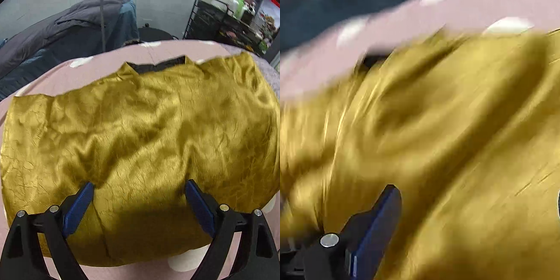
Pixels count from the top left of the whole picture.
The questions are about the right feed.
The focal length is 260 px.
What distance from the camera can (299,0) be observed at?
913 mm

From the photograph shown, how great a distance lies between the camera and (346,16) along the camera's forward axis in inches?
37.47

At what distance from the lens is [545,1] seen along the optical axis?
268mm

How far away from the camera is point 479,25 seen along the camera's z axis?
312 mm

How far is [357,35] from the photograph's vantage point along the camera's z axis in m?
0.477

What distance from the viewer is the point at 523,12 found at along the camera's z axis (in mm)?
281

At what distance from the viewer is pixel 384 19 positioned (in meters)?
0.450

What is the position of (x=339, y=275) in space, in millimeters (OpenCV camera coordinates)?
(-30, 45, 77)

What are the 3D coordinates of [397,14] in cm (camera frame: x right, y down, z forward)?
(-5.0, -22.4, 43.4)

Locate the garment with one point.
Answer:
(472,149)

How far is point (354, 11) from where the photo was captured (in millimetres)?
901
